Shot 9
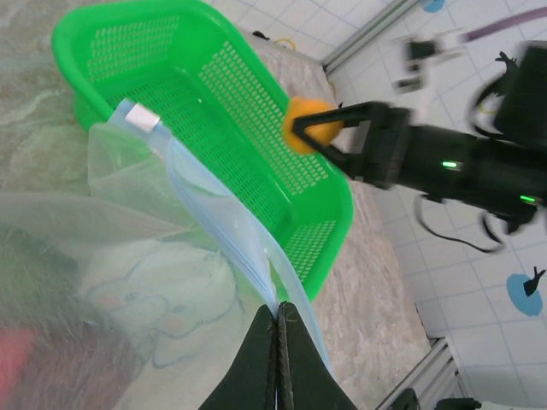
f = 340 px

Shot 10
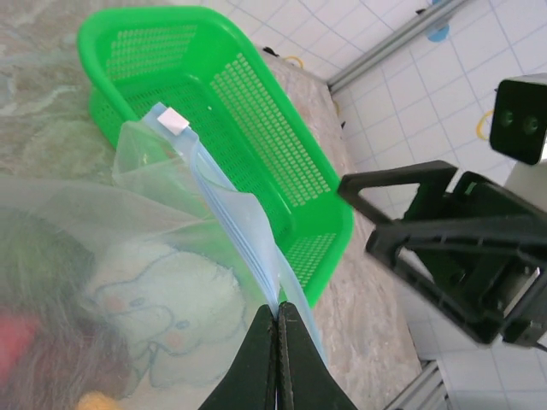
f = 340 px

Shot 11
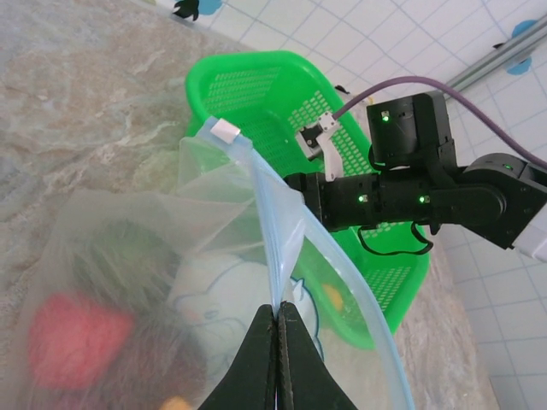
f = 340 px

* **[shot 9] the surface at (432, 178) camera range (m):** 0.27
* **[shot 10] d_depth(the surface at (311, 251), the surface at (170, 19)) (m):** 0.09
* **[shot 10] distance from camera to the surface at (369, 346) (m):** 0.59
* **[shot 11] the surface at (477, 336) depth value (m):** 0.73
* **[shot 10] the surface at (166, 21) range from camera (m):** 0.38
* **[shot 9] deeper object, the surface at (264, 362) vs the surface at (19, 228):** surface at (19, 228)
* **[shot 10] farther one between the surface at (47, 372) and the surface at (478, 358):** surface at (478, 358)
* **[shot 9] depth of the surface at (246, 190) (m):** 0.50
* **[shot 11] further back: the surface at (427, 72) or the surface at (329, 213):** surface at (427, 72)
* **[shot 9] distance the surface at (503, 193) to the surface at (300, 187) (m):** 0.31
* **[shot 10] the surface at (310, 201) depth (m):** 0.54
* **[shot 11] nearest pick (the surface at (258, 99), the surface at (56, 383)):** surface at (56, 383)
